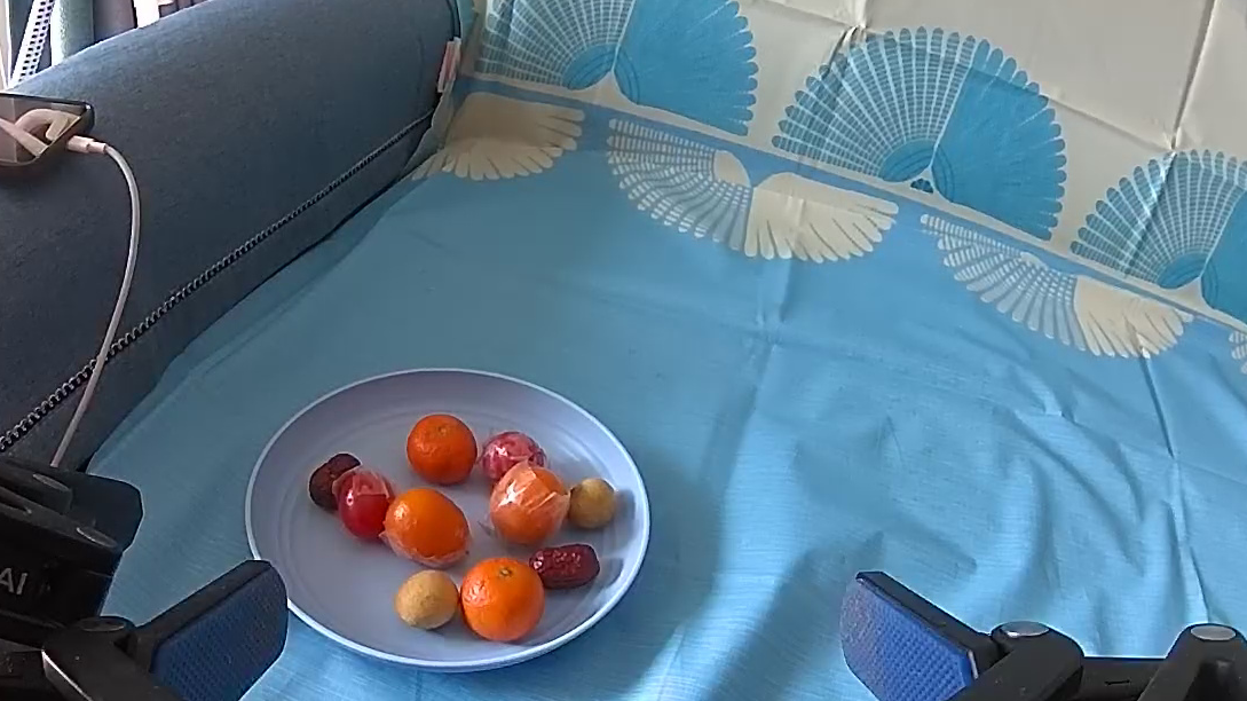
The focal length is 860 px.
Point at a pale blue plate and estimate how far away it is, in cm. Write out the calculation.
Pixel: (340, 579)
Opposite edges: (245, 520), (648, 520)
Size in pixels = 648 - 245 = 403 px
Physical size ~ 19.9 cm
Distance = focal length * physical size / size in pixels = 860 * 19.9 / 403 = 42.5 cm
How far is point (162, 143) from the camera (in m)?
0.470
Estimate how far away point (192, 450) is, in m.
0.434
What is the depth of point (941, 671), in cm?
9.6
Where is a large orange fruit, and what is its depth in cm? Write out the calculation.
Pixel: (423, 527)
Opposite edges: (387, 511), (469, 541)
Size in pixels = sqrt((469 - 387)**2 + (541 - 511)**2) = 87 px
Physical size ~ 4.2 cm
Distance = focal length * physical size / size in pixels = 860 * 4.2 / 87 = 41.5 cm
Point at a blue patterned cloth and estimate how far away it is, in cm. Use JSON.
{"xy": [830, 383], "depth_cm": 55.2}
